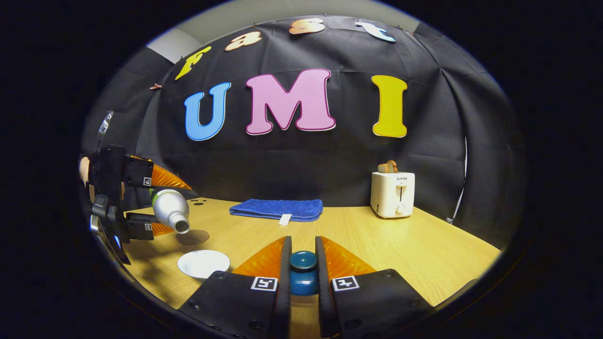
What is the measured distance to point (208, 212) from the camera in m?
0.535

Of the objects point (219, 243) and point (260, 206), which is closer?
point (219, 243)

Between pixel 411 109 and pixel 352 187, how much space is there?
18.40 inches

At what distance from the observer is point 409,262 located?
0.176 meters

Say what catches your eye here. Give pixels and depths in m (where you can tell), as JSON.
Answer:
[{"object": "teacup lid", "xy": [302, 270], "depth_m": 0.088}, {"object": "bottle", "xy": [169, 213]}, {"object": "folded blue towel", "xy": [275, 208], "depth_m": 0.569}, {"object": "toaster", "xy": [391, 193], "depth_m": 0.391}]

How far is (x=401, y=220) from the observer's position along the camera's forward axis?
386 mm

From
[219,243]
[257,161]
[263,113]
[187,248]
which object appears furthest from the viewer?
[257,161]

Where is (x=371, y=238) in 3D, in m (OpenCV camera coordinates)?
(0.172, 0.181, 0.313)

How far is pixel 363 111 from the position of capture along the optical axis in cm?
50.8

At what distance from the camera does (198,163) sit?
0.687 meters

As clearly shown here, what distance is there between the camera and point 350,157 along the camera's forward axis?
574 millimetres

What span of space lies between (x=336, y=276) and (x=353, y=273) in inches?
0.44

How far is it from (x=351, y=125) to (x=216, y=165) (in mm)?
659

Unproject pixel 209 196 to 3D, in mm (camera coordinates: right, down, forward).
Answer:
(-533, 150, 739)

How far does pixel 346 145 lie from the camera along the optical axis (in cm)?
56.2

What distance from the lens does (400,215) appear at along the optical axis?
387 mm

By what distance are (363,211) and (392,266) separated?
1.210 feet

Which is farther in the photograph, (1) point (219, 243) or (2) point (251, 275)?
(1) point (219, 243)
